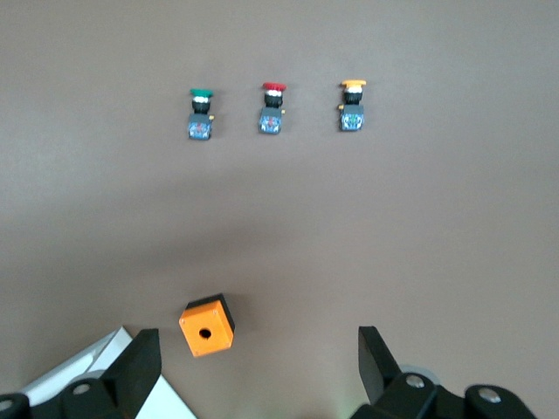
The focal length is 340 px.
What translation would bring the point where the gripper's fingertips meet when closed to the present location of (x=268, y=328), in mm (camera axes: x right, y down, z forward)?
(-15, 171, 498)

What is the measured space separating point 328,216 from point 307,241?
0.060 m

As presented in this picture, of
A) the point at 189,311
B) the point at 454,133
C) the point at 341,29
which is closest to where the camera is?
the point at 341,29

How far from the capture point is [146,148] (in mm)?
582

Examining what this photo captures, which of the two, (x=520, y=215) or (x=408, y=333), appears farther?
(x=408, y=333)

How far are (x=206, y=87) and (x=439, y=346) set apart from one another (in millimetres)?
658

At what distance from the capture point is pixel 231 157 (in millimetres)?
585

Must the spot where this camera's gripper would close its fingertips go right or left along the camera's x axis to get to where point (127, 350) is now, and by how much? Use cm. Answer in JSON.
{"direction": "left", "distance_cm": 5.9}

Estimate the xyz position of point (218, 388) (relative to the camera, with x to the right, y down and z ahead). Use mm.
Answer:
(-130, 366, 694)

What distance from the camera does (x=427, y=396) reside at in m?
0.097

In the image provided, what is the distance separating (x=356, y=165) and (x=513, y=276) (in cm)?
37.3

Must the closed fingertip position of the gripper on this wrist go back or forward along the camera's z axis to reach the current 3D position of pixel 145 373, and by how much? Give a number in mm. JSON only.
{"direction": "back", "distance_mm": 31}

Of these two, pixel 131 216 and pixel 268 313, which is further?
pixel 268 313

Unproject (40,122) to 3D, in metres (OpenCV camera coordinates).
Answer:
(-0.411, -0.151, 0.571)

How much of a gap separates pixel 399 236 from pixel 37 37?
69.5 centimetres

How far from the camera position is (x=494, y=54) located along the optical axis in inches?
21.44

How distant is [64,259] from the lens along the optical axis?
0.628m

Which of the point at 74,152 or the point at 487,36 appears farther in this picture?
the point at 74,152

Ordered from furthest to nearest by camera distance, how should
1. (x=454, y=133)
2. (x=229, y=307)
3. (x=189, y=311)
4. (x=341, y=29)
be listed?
(x=229, y=307), (x=189, y=311), (x=454, y=133), (x=341, y=29)

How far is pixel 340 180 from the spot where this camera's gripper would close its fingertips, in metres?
0.459

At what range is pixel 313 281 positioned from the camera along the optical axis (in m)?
0.638

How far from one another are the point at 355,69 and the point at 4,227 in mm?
684

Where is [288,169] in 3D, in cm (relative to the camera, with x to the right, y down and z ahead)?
(1.2, -7.2, 59.0)

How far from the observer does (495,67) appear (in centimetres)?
54.9

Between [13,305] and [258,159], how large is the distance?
55.4 cm

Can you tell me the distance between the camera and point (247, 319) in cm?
65.7

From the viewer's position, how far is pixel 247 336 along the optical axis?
2.184ft
